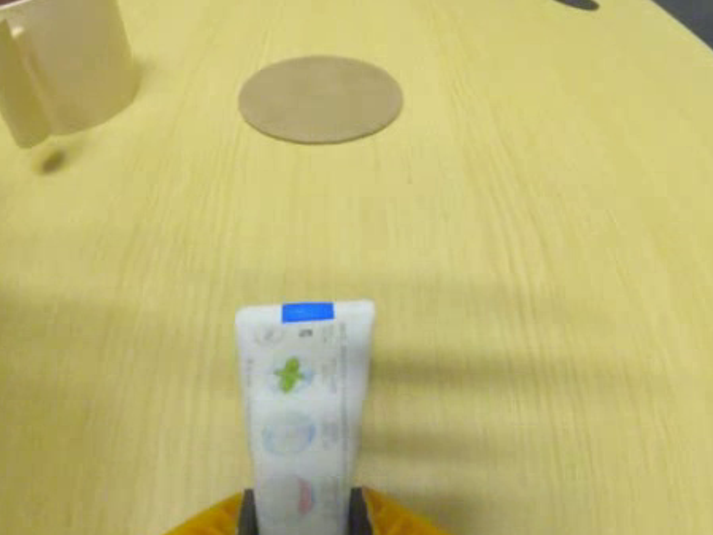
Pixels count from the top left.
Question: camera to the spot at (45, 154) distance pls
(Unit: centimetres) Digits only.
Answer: 24.1

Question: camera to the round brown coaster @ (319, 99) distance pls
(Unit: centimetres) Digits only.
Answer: 26.9

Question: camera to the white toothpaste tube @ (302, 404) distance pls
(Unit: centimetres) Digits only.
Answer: 13.0

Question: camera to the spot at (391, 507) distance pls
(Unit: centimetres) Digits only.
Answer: 12.4

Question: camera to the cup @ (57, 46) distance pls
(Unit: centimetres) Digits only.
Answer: 20.5

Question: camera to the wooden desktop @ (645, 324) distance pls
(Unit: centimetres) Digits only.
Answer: 18.9

